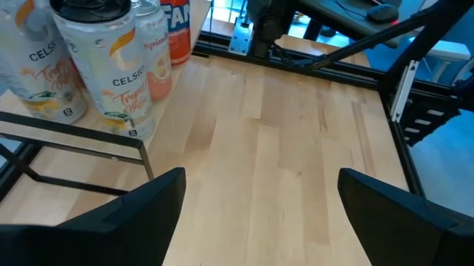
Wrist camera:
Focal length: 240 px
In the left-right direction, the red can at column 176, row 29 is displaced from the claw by 10cm to the left.
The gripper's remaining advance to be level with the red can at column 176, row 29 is 26cm.
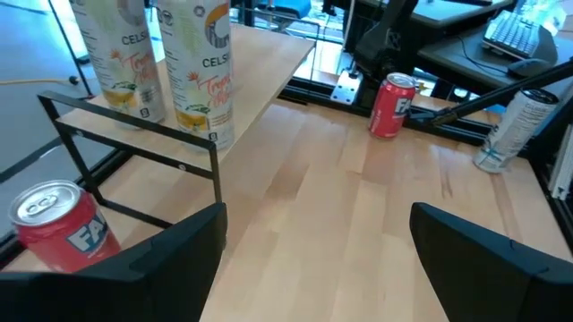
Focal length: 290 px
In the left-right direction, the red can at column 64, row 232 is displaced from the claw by 22cm to the left.
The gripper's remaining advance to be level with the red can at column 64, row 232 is 13cm.
